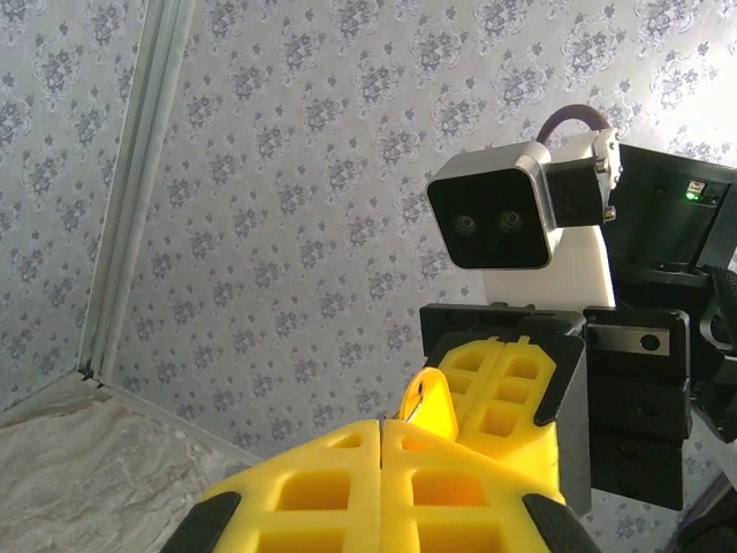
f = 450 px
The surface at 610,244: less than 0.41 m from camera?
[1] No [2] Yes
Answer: 2
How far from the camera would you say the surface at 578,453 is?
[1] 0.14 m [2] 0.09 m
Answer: 1
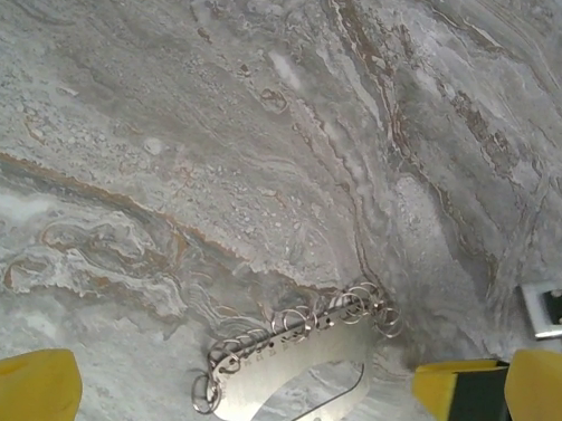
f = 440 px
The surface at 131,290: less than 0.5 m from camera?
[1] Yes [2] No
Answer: 1
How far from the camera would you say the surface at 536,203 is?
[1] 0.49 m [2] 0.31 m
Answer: 1
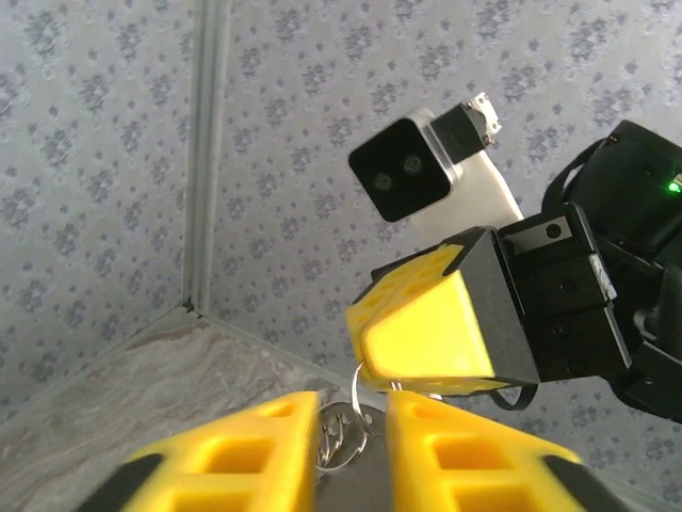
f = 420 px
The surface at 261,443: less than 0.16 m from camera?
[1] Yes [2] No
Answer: 1
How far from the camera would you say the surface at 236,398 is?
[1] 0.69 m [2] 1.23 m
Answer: 1
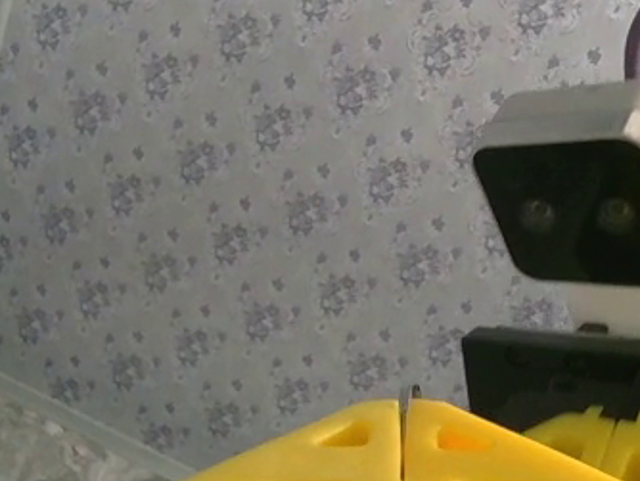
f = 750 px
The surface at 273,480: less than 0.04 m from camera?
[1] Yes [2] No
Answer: 2
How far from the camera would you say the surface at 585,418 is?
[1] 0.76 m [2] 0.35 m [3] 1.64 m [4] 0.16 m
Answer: 4
